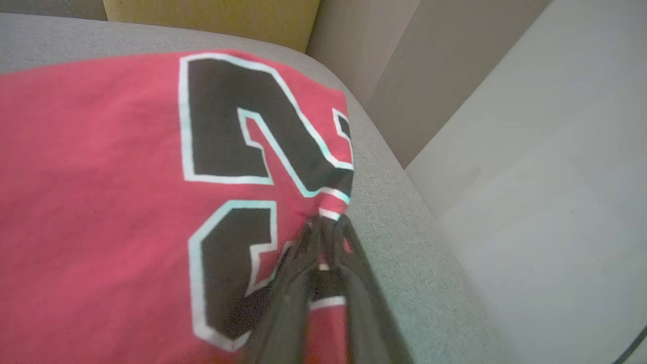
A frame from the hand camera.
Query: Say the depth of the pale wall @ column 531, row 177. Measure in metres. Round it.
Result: 0.36 metres
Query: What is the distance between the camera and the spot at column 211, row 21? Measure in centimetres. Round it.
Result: 34 centimetres
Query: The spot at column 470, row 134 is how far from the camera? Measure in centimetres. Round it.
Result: 45 centimetres
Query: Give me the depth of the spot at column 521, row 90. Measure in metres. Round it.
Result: 0.38 metres
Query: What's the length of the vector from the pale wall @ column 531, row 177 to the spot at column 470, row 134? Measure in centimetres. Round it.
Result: 13 centimetres
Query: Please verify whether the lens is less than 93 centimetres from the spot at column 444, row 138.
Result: yes
